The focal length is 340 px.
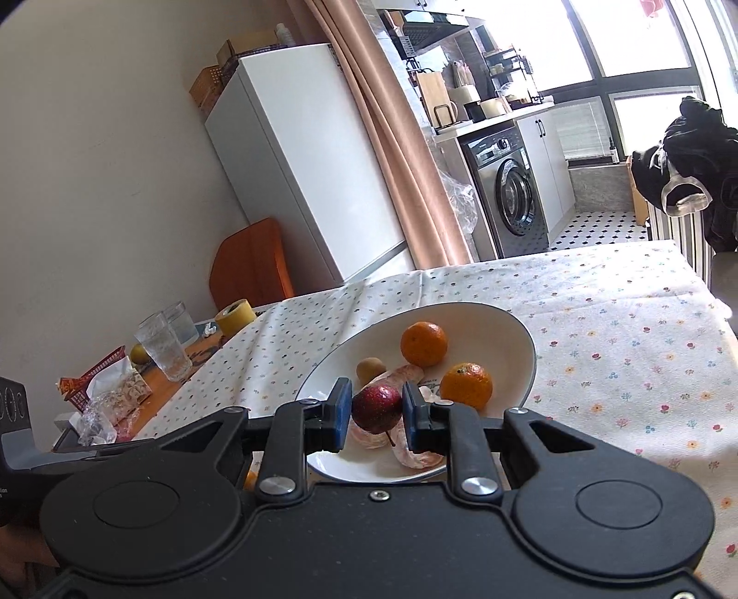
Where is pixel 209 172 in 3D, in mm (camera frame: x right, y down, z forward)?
(-746, -581, 1298)

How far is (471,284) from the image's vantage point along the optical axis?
17.43 inches

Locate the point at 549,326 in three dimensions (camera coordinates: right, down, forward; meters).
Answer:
(0.161, 0.021, 0.299)

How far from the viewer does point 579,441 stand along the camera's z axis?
2.67 inches

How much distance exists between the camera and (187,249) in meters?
1.279

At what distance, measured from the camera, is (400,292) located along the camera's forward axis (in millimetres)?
508

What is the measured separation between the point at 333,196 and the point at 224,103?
58.1cm

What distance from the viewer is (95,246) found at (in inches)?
39.64

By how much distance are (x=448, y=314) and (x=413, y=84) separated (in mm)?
1526

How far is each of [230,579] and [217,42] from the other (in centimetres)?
194.5

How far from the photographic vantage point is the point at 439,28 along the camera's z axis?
157.3 centimetres

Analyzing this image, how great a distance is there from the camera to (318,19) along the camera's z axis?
0.983 metres

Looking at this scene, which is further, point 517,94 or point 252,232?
point 517,94

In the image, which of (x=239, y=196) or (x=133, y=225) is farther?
(x=239, y=196)

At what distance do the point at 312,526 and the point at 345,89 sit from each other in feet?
4.362

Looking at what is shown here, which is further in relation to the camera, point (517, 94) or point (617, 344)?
point (517, 94)

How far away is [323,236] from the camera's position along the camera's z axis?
1087 mm

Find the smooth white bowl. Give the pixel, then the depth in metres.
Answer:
[516,341], 0.256 metres
